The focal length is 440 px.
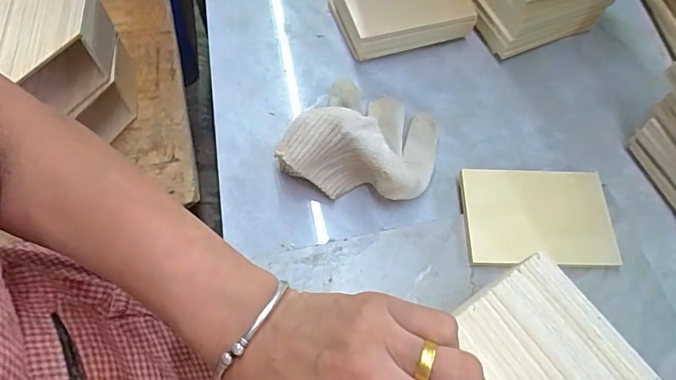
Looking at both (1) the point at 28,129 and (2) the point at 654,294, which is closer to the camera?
(1) the point at 28,129

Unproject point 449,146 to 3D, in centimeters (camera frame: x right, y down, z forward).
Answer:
(9.3, -3.6, 36.3)

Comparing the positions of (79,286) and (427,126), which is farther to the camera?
(427,126)

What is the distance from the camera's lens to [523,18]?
1.216ft

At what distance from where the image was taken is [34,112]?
24.2 cm

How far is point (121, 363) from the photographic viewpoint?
0.898ft

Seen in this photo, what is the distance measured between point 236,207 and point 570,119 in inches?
11.64

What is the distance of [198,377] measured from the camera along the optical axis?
0.310m

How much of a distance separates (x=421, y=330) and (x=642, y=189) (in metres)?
0.288

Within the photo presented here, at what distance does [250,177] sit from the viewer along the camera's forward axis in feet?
1.134

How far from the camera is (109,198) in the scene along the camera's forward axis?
0.749ft

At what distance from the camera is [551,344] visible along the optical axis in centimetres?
21.7

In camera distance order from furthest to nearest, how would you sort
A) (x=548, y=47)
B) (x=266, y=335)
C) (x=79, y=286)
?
(x=548, y=47) > (x=79, y=286) > (x=266, y=335)

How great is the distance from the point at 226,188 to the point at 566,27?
13.36 inches

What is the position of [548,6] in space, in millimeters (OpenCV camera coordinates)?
(175, -153, 366)

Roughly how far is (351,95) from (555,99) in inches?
7.24

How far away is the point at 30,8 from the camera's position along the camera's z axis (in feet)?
1.677

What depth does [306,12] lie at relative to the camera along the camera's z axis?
1.419 ft

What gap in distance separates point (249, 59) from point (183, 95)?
326 mm

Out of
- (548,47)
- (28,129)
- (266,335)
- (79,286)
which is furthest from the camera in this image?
(548,47)

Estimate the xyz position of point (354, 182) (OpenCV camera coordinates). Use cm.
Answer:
(1.2, -0.6, 33.5)

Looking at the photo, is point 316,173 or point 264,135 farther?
point 264,135

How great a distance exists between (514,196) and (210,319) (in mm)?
229
